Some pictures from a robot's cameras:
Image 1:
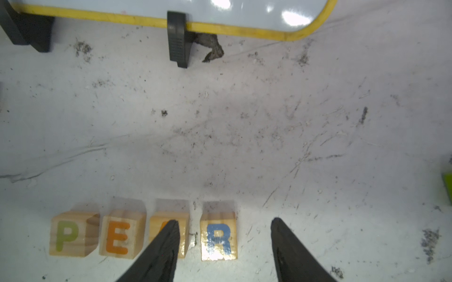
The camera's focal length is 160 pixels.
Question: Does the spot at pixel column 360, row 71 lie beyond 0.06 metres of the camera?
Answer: yes

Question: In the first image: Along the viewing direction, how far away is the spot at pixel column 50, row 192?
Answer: 0.147 metres or so.

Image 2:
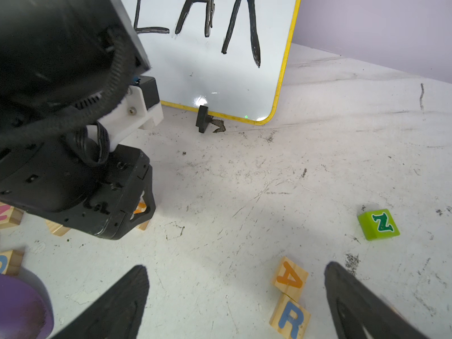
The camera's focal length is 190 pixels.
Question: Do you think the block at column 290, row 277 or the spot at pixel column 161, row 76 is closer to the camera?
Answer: The block at column 290, row 277 is closer.

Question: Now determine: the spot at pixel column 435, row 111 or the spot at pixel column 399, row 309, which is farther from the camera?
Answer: The spot at pixel column 435, row 111 is the more distant one.

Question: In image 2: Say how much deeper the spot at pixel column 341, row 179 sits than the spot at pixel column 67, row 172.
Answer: The gap is 0.140 metres.

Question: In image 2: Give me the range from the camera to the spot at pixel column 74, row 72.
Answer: It's roughly 0.077 metres from the lens.

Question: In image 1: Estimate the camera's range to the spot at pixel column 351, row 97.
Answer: Approximately 0.146 metres.

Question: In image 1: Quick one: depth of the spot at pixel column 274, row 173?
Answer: The depth is 0.144 metres.

